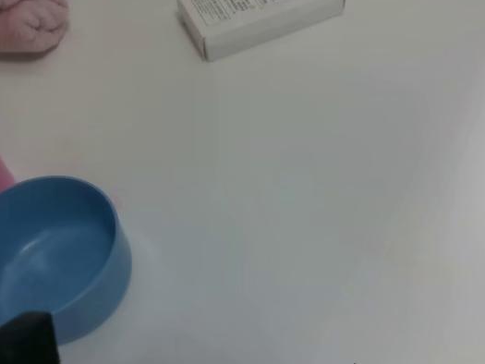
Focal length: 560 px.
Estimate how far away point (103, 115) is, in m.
0.517
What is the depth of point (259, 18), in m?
0.547
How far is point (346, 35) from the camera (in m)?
0.574
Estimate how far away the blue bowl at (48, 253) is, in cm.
38.7
